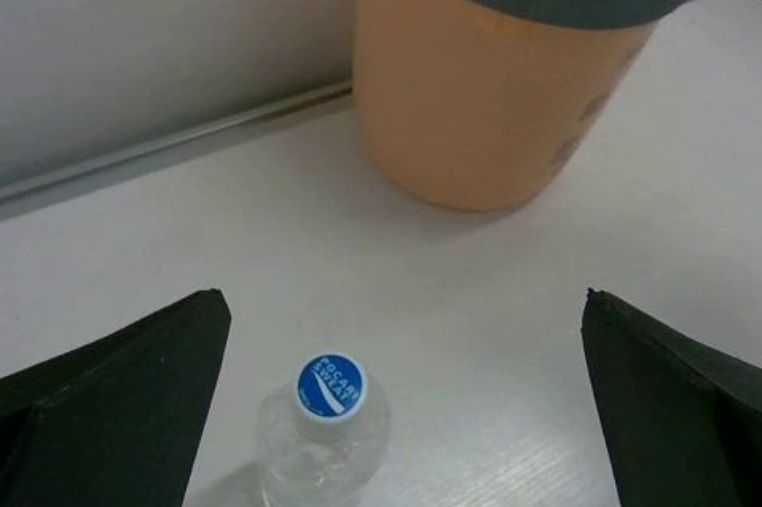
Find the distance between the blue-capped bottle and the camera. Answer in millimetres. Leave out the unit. 233
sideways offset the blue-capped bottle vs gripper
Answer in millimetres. left by 32
